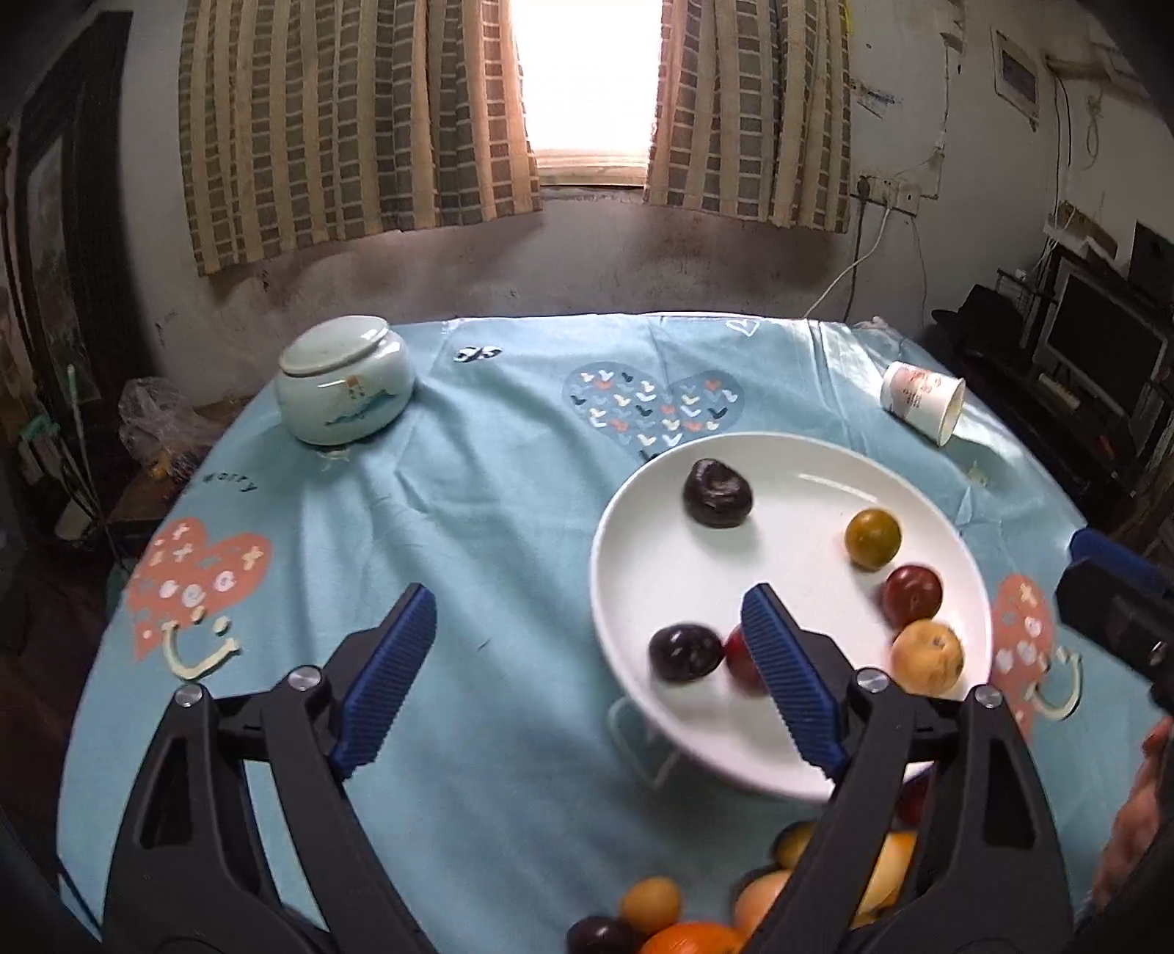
Query: 2.3 cm wide hole, the dark fruit at (719, 498) pass or not
Result: No.
Query: Compute the depth of the white plate in camera coordinates. I need it in cm.
Result: 25.9 cm.
